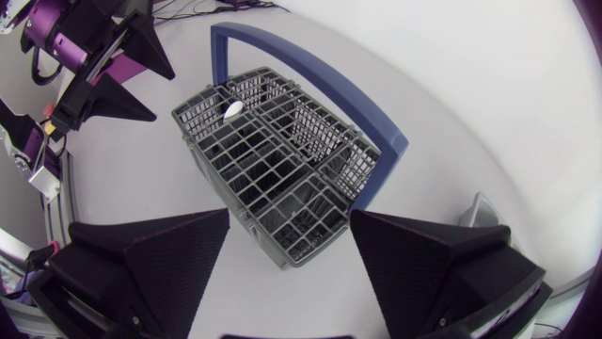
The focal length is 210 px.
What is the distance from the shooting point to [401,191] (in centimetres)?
33.6

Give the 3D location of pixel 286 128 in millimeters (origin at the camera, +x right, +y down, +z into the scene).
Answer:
(-6, -32, 225)

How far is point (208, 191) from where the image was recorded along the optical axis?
29.8 centimetres

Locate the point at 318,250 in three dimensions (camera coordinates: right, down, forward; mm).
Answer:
(21, 72, 158)

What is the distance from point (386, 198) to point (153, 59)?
0.386 meters

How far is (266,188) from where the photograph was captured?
0.192 metres

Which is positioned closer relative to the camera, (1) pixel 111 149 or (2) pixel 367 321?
(2) pixel 367 321

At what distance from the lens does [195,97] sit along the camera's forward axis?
0.762 ft

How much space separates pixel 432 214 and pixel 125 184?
21.17 inches

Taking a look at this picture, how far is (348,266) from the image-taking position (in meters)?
0.261

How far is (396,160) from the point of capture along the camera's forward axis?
110 mm

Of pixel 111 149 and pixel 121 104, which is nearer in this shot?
pixel 121 104

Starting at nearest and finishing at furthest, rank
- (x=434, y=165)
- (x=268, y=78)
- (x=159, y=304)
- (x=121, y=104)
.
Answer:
1. (x=159, y=304)
2. (x=121, y=104)
3. (x=268, y=78)
4. (x=434, y=165)

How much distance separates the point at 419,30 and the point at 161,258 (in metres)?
0.697

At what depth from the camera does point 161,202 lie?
276mm

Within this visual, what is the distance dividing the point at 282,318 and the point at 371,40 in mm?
762

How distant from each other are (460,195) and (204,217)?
0.475 metres

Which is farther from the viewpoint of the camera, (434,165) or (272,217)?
(434,165)

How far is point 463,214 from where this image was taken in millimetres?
315

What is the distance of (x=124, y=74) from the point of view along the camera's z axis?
43.9 cm

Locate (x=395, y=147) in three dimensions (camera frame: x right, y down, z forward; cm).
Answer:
(5.7, -0.6, 10.8)

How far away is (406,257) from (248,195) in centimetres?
14.9

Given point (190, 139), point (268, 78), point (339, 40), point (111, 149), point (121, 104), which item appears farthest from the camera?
point (339, 40)
